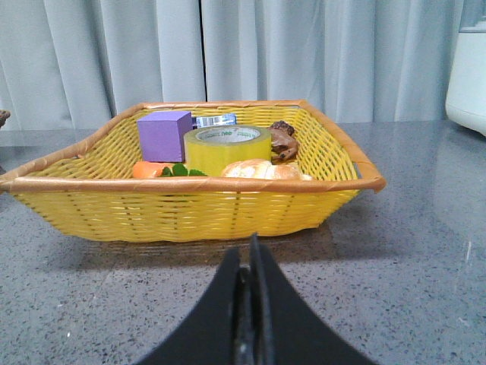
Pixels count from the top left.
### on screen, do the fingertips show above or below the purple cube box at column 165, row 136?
below

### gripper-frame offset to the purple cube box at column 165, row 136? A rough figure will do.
left 109 millimetres, down 61 millimetres and forward 398 millimetres

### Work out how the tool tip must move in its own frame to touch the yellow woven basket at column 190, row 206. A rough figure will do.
left 41 millimetres, down 50 millimetres and forward 155 millimetres

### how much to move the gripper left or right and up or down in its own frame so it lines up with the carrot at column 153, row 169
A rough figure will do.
left 93 millimetres and down 57 millimetres

